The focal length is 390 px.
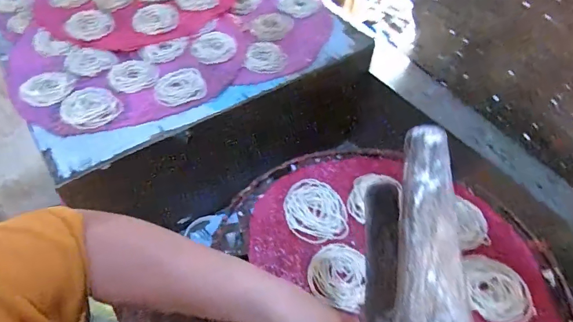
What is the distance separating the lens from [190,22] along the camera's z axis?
0.65 meters

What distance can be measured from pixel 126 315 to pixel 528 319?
1.703 ft

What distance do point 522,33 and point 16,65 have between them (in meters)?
0.80

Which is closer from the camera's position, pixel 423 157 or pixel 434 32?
pixel 423 157

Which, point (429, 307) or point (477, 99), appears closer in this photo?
point (429, 307)

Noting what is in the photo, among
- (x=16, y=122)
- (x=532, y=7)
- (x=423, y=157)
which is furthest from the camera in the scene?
(x=16, y=122)

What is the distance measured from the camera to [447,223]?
0.19m

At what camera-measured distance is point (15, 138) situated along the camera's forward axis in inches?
44.02

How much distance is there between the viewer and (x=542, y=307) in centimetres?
42.3

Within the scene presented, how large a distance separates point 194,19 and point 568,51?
1.906 ft

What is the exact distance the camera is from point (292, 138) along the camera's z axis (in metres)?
0.54

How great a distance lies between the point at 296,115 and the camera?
1.818 feet

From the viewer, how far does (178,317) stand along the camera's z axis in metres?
0.58

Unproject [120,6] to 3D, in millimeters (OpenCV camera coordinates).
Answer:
(-287, -267, 666)

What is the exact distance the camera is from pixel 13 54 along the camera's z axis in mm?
581

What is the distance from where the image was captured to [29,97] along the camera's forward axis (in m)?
0.52

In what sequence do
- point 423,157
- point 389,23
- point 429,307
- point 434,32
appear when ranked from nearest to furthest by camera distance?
point 429,307 < point 423,157 < point 434,32 < point 389,23

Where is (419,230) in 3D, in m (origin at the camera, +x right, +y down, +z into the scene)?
(0.064, 0.034, 0.193)

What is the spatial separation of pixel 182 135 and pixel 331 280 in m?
0.26

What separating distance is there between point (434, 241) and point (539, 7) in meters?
0.59

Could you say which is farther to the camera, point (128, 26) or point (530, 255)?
point (128, 26)

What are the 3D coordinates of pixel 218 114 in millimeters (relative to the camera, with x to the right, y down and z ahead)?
(-95, -63, 536)

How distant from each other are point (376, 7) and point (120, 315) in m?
0.88
